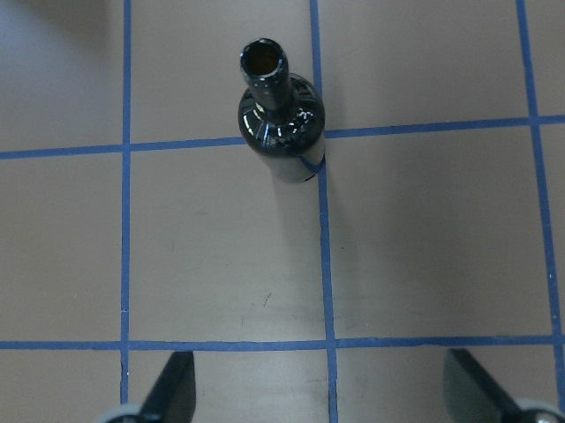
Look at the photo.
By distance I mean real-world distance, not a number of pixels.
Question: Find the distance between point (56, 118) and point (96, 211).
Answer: roughly 134 mm

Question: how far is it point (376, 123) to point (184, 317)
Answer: roughly 319 mm

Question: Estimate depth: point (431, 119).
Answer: roughly 472 mm

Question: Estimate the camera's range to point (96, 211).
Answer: roughly 501 mm

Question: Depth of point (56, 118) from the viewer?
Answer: roughly 520 mm

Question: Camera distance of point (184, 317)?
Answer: roughly 477 mm

